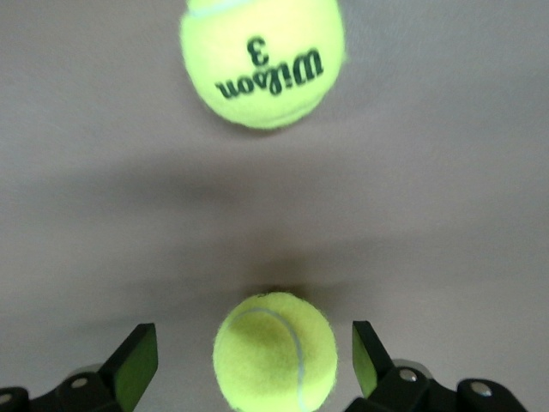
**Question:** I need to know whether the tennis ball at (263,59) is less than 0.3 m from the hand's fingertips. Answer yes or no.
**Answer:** yes

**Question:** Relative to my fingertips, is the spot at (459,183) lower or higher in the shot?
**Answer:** higher

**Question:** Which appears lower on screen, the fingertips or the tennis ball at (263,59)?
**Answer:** the fingertips

